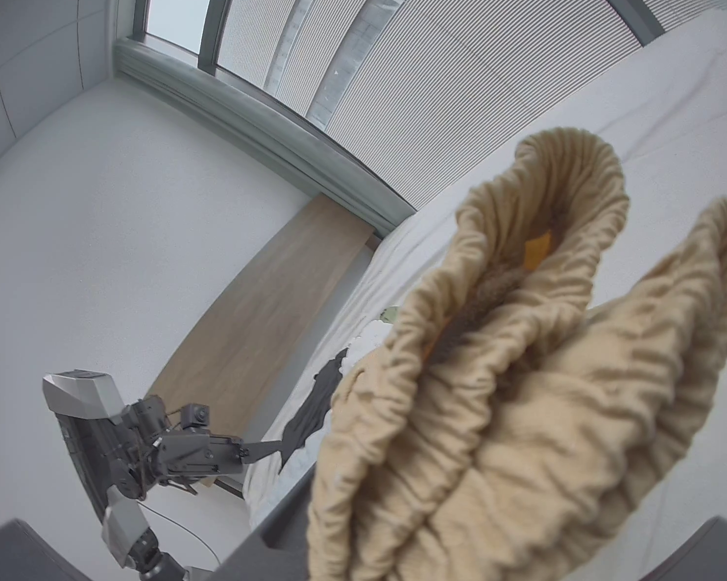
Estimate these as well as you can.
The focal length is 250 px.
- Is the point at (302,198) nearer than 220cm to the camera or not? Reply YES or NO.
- YES
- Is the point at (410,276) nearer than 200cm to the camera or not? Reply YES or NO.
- YES
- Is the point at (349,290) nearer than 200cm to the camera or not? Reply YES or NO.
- YES
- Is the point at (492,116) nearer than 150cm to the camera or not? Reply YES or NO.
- YES
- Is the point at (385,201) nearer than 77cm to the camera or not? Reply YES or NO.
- NO
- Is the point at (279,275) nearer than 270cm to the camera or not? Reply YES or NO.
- YES
